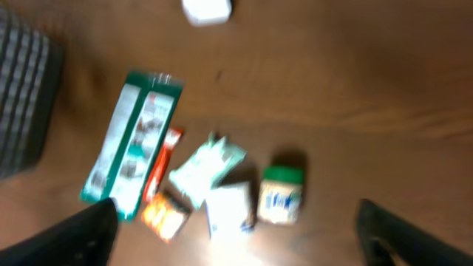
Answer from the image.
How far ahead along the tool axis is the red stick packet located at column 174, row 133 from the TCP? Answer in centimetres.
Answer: 36.9
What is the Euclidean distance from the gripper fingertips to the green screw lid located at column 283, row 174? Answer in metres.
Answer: 0.288
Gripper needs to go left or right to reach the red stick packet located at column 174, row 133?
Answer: left
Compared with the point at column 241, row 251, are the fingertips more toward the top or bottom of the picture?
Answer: top
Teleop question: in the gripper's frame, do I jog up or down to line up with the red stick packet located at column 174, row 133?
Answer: down
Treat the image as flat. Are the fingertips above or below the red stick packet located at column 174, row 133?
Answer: below
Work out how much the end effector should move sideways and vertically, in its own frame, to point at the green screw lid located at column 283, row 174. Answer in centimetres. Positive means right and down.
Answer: (7.4, 14.2)
